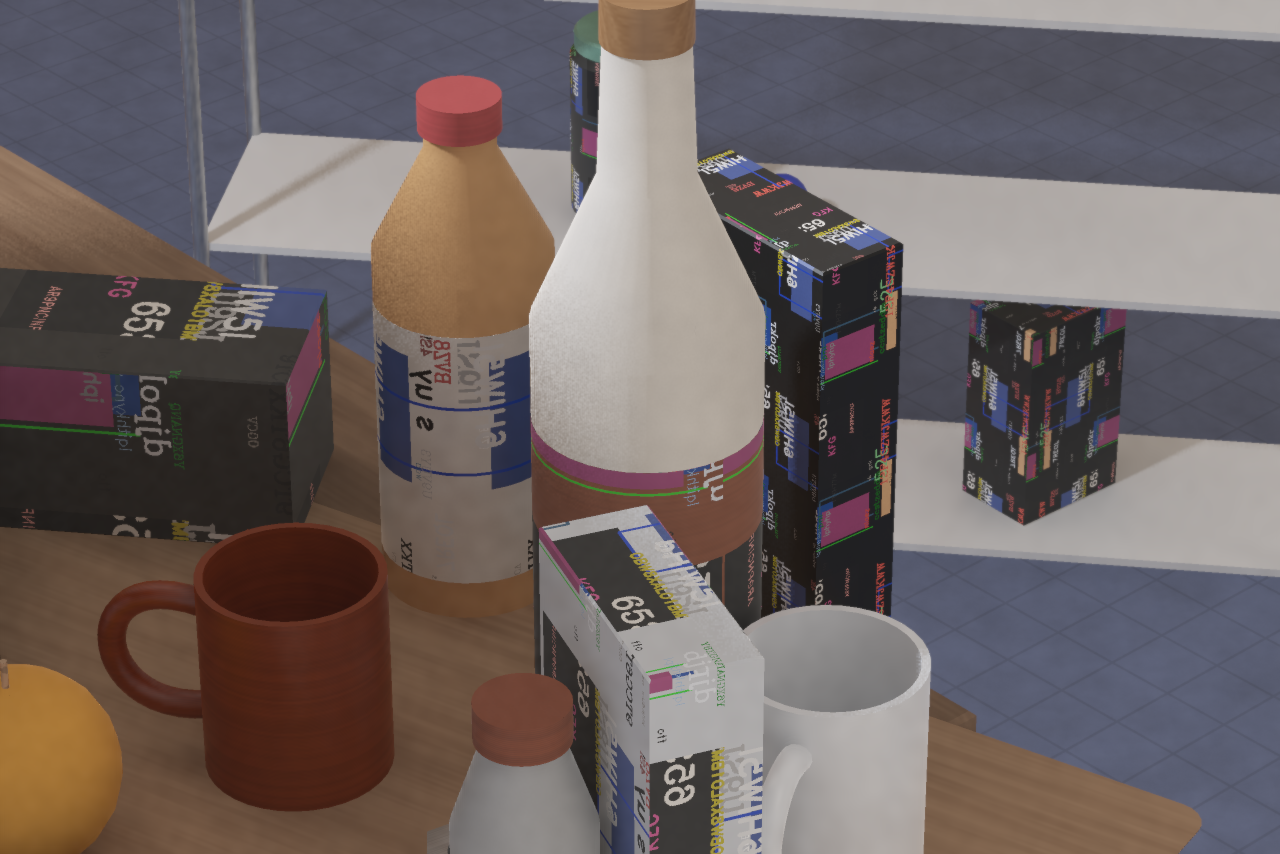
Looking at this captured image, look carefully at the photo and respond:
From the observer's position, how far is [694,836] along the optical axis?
124.9 cm

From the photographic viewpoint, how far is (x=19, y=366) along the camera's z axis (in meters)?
1.565

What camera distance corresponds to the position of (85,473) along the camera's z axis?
1.585m

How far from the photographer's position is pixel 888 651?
1.393 m

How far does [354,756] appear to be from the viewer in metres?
1.442

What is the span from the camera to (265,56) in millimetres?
3850

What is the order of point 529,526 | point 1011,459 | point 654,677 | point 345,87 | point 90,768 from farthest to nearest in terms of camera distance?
point 345,87, point 1011,459, point 529,526, point 90,768, point 654,677

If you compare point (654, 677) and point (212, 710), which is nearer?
point (654, 677)

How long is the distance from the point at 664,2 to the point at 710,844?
10.12 inches

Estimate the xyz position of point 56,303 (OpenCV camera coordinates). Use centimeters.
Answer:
(-22.1, -4.7, 160.6)

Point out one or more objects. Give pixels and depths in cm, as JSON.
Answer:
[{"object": "mug", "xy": [270, 676], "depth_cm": 141.7}]

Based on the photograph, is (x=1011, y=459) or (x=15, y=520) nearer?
(x=15, y=520)

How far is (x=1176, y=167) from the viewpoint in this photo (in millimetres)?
3655

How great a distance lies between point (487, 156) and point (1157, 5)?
59.10 inches

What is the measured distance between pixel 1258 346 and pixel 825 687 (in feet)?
6.650

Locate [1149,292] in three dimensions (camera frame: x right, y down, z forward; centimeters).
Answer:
(36.1, -9.5, 300.3)

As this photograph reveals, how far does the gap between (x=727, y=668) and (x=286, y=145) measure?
202.3 centimetres

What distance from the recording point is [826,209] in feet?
4.664
